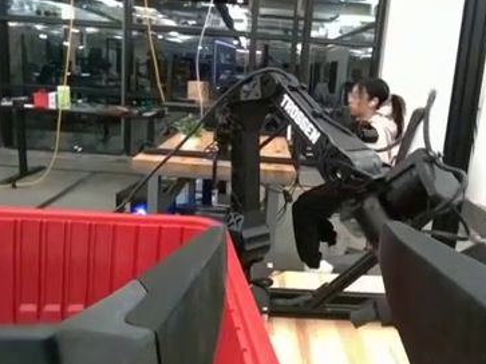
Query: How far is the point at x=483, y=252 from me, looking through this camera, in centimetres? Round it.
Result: 49 cm.
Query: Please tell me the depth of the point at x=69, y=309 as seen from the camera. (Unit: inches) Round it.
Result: 25 in.
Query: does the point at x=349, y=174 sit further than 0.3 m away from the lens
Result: Yes.
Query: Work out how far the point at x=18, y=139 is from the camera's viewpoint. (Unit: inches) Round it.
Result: 173 in.
